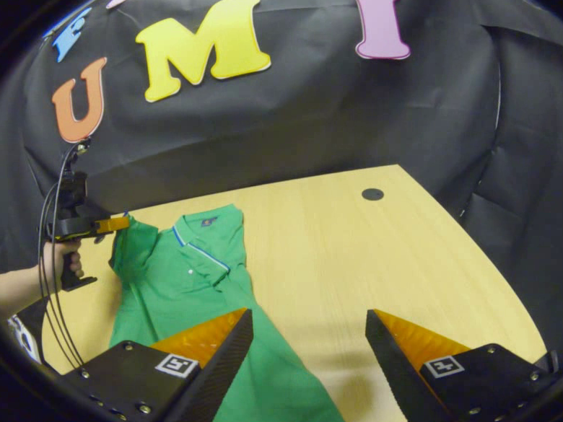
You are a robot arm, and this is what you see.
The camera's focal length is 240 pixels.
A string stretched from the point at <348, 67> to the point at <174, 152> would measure 52.9 centimeters.
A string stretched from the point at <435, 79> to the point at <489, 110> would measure 23.5 centimeters.
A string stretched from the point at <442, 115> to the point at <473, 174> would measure 29.6 centimeters.
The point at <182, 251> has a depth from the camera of 45.6 centimeters.
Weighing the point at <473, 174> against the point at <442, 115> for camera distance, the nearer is the point at <442, 115>.
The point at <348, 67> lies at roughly 45.1 centimeters from the camera.
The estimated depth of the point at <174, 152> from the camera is 59.6 centimeters.
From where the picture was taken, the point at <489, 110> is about 43.8 centimeters away.
